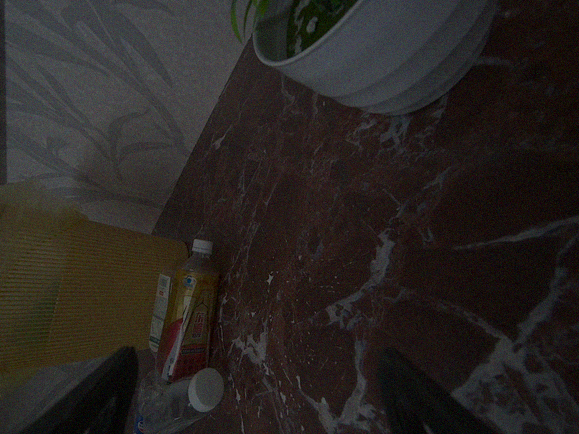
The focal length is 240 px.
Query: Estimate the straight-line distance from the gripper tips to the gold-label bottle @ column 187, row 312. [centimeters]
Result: approximately 27 centimeters
